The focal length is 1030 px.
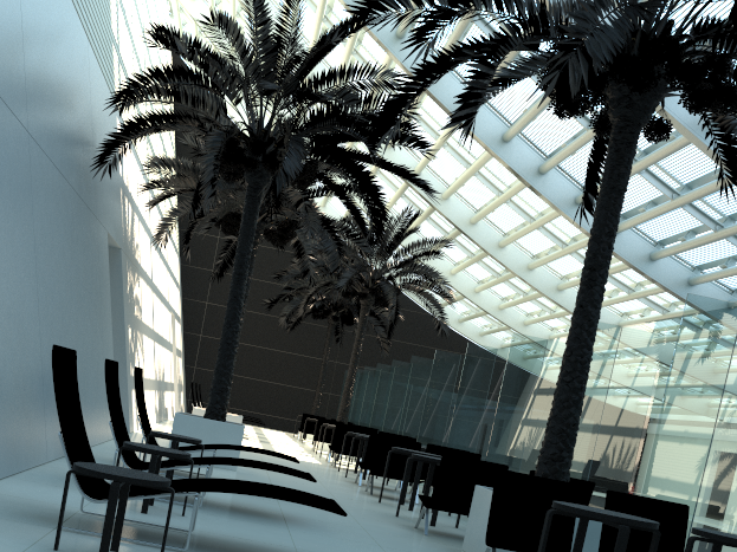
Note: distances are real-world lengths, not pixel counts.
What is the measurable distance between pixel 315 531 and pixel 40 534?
134 inches

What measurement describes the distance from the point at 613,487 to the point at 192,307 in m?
29.8

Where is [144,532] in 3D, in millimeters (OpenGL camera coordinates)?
(-1543, -1735, -6889)

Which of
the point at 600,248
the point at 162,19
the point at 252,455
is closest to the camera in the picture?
the point at 600,248

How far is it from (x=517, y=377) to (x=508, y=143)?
8131 millimetres

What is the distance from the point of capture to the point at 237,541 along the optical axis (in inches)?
288

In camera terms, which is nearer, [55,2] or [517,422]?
[55,2]

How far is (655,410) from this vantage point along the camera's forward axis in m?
10.6

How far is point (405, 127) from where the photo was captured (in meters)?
16.1

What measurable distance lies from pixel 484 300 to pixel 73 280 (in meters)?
22.3

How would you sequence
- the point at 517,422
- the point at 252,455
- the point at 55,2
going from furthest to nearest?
the point at 252,455 → the point at 517,422 → the point at 55,2

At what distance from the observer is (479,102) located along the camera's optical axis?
8.75 m

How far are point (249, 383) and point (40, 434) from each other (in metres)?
29.4

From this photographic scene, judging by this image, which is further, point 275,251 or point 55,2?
point 275,251

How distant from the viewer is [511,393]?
14.8 metres

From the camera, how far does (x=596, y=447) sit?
1191cm

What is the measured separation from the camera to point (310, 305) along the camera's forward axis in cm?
3765

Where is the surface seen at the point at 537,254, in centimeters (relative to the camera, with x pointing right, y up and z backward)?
(435, 47, -2797)

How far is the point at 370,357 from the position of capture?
40007 mm

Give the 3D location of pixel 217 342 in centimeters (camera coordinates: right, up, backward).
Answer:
(-572, -243, -3932)

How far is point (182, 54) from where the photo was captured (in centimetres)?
1401

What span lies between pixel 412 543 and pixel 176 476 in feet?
10.6

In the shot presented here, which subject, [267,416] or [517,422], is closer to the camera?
[517,422]
